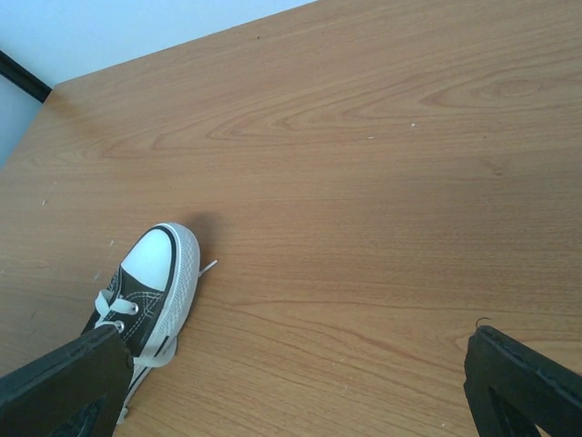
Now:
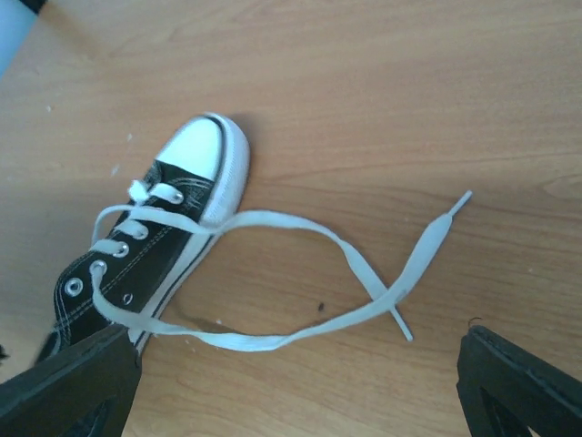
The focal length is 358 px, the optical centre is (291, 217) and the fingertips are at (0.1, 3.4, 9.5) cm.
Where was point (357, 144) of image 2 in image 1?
[305, 277]
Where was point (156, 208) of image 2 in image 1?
[115, 321]
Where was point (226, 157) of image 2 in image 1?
[176, 268]
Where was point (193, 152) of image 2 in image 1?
[148, 264]
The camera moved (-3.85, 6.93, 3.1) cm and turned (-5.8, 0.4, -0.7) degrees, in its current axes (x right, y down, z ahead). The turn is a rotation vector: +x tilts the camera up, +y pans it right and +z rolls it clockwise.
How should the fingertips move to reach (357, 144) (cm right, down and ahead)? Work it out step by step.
Match in image 1: (305, 277)
Lens distortion: small
With the camera's turn undone = (305, 277) rotated by (5.8, -0.4, 0.7) degrees = (302, 240)
Shift in y = 240 - 144 = 96 px
Pixels from centre = 240 - 217 = 23 px
Depth = (focal length × move down - pixels from centre × move ahead) / shift = (358 × 6.93 - 23 × 3.1) / 96 = (2480.94 - 71.3) / 96 = 2409.64 / 96 = 25.1 cm
Right of the camera = (x - centre x) × depth / focal length = (357 - 291) × 25.1 / 358 = 4.6 cm
Down from the camera = (y - centre y) × depth / focal length = (144 - 217) × 25.1 / 358 = -5.1 cm
Offset = (right, down, depth) - fingertips = (4.6, -5.1, 25.1) - (0.1, 3.4, 9.5) = (4.5, -8.5, 15.6) cm
Is that point where the fingertips would close? no
